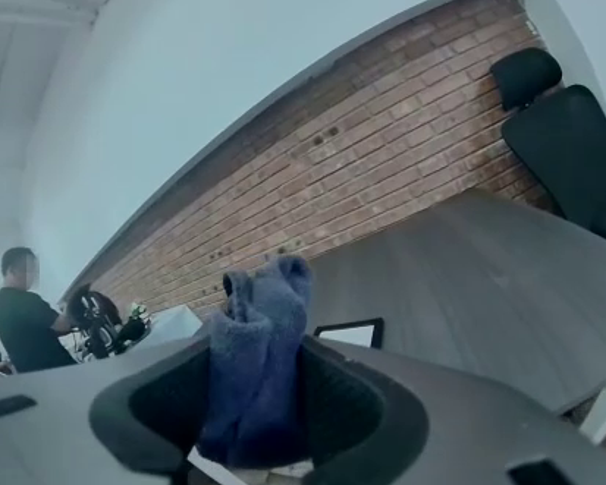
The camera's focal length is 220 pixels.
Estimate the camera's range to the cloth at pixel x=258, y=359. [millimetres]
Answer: 92 millimetres
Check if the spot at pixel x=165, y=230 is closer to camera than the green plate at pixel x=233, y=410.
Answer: Can't see any green plate
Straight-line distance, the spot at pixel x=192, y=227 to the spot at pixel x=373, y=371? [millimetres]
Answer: 1250 millimetres
